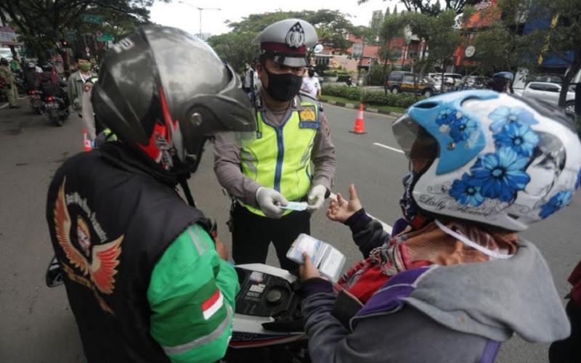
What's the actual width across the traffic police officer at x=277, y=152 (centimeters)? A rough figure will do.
47cm
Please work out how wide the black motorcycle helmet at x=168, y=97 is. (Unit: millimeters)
282mm
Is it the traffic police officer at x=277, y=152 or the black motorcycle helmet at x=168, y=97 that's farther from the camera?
The traffic police officer
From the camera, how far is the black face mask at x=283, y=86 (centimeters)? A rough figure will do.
159cm
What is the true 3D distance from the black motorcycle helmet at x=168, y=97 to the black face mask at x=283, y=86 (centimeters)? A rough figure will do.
75cm
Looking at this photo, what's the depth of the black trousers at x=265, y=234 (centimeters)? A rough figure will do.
170cm
